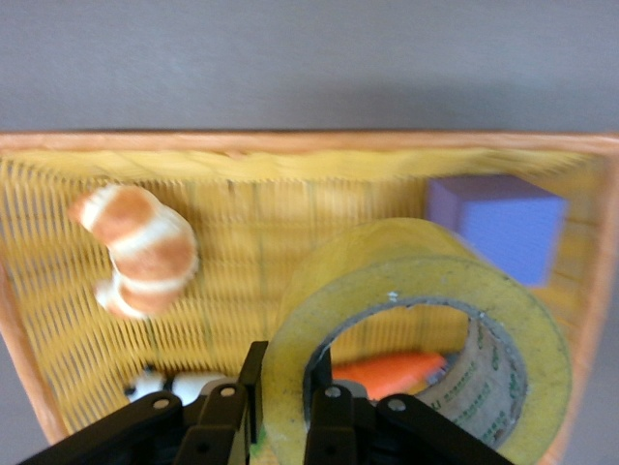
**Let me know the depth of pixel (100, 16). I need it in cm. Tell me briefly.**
23.9 cm or so.

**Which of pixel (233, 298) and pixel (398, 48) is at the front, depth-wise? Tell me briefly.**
That's pixel (398, 48).

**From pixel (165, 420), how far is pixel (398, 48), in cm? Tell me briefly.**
Roughly 25.2 cm.

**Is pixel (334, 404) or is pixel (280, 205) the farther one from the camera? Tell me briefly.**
I think pixel (280, 205).

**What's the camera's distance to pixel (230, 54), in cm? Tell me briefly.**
Approximately 25.0 cm.

